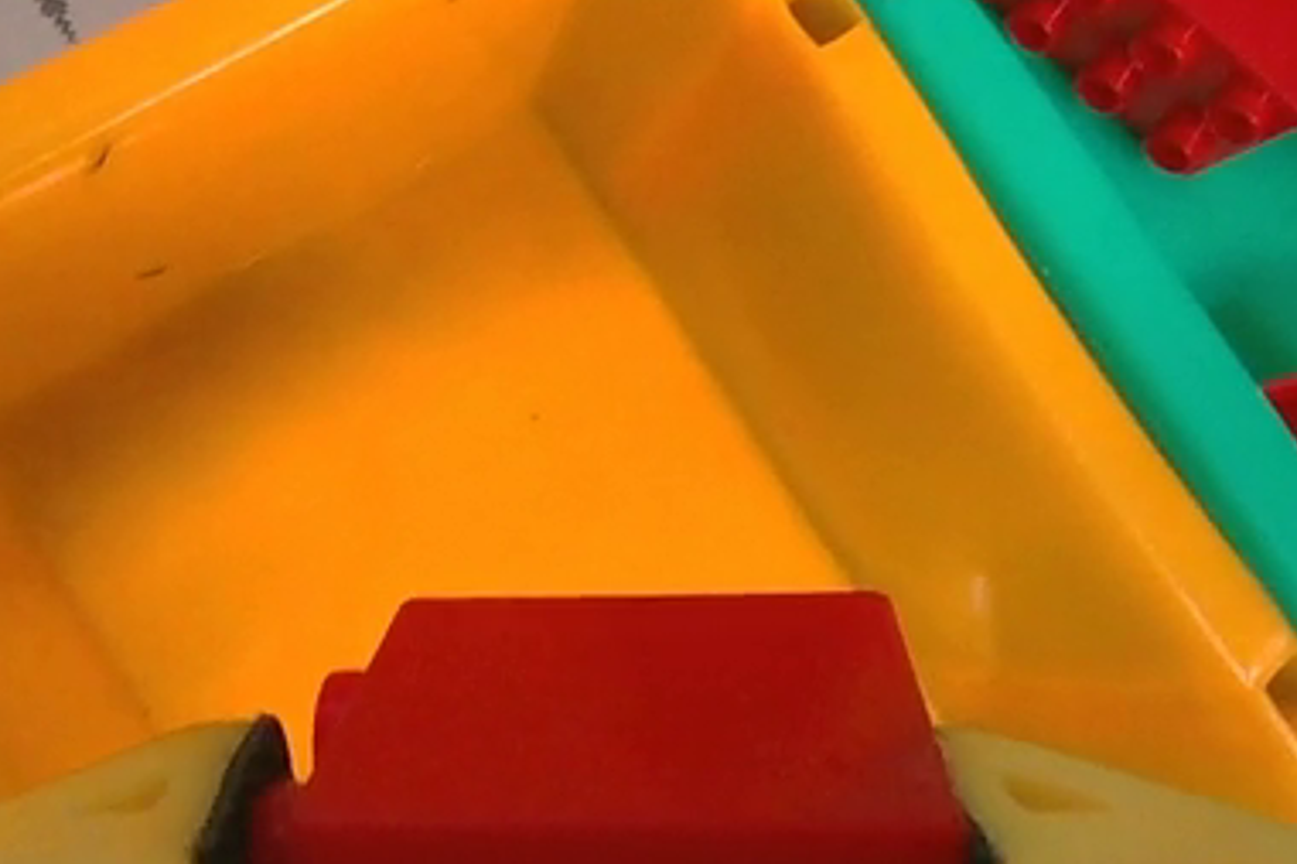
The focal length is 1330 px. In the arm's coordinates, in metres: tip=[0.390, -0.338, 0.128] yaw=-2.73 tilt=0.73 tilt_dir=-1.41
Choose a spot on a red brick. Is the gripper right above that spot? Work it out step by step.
Red brick: at (616, 783)
Going straight down, the gripper lands at: (590, 792)
Error right in the image ≈ -0.002 m
Error up in the image ≈ 0.002 m
Image right, in the arm's axes = (cos(yaw), sin(yaw)) = (cos(-2.73), sin(-2.73)) = (-0.916, -0.400)
Image up, in the arm's axes = (-sin(yaw), cos(yaw)) = (0.400, -0.916)
Move = error right * image right + error up * image up = -0.002 * (-0.916, -0.400) + 0.002 * (0.400, -0.916) = (0.003, -0.001) m
Goal = tip + move = (0.390, -0.338) + (0.003, -0.001) = (0.393, -0.339) m
Distance to move = sqrt(0.003^2 + (-0.001)^2) = 0.003 m
Lined up (within 0.02 m)? 0.003 < 0.02, so yes
